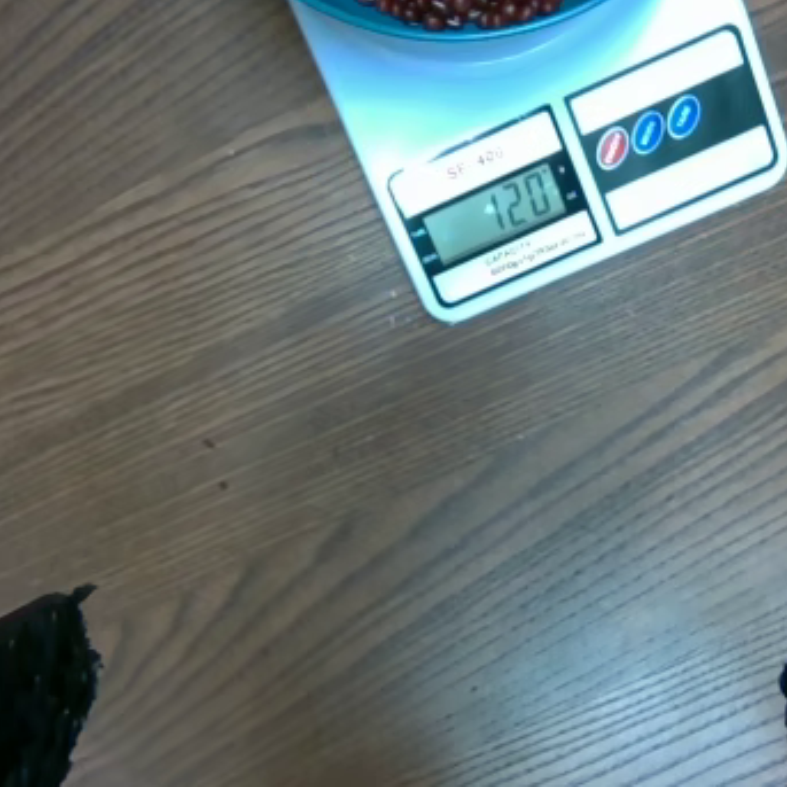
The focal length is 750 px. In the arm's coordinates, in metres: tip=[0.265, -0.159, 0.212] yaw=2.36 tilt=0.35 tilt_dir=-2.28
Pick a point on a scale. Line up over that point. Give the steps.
Scale: at (554, 141)
Going straight down, the gripper lands at: (467, 402)
Error right in the picture ≈ 0.032 m
Error up in the picture ≈ 0.103 m
Picture right, in the arm's axes = (cos(yaw), sin(yaw)) = (cos(2.36), sin(2.36)) = (-0.710, 0.704)
Picture up, in the arm's axes = (-sin(yaw), cos(yaw)) = (-0.704, -0.710)
Move = error right * picture right + error up * picture up = 0.032 * (-0.710, 0.704) + 0.103 * (-0.704, -0.710) = (-0.095, -0.051) m
Goal = tip + move = (0.265, -0.159) + (-0.095, -0.051) = (0.170, -0.210) m
Length of the move = sqrt((-0.095)^2 + (-0.051)^2) = 0.108 m
Already lined up (within 0.02 m)? 0.108 >= 0.02, so no
